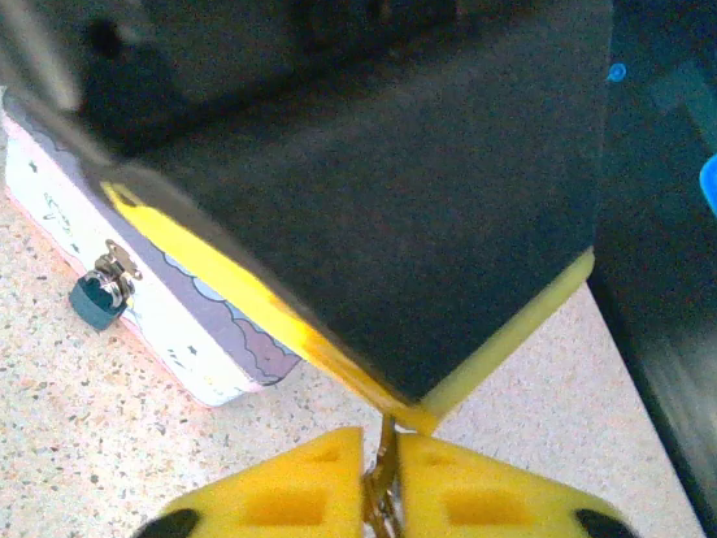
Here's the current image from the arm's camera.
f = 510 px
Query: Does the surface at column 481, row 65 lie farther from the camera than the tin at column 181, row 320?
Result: No
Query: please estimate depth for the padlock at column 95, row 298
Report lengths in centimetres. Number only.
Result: 25.0
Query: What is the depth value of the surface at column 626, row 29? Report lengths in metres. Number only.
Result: 0.528
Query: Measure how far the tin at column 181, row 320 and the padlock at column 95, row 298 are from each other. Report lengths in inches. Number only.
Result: 2.1
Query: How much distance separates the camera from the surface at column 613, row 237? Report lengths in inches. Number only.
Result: 22.5
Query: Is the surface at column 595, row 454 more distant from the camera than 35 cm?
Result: Yes
